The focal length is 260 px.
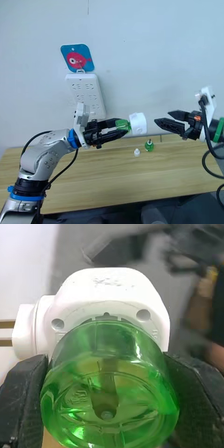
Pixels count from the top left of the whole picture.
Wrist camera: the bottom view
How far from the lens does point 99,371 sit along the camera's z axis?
0.258 ft

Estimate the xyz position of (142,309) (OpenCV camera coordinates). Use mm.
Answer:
(12, -10, 106)

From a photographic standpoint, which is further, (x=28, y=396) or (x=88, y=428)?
(x=88, y=428)

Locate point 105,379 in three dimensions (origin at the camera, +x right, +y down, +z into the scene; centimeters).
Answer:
(-0.2, 1.3, 8.0)

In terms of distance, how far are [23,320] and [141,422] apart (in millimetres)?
66

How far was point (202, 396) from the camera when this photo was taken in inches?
2.79

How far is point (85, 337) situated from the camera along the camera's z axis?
0.293 feet

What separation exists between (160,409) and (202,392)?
17mm

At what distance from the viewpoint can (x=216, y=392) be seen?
7.0cm

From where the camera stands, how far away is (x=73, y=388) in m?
0.081

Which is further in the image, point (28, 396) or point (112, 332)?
point (112, 332)

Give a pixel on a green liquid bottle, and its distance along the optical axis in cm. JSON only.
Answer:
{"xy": [106, 393], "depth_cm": 8.2}

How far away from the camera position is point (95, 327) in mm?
94

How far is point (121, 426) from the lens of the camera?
8.9 centimetres

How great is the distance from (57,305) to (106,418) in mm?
47

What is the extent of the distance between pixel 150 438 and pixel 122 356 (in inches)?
1.22

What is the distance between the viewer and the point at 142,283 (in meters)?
0.112
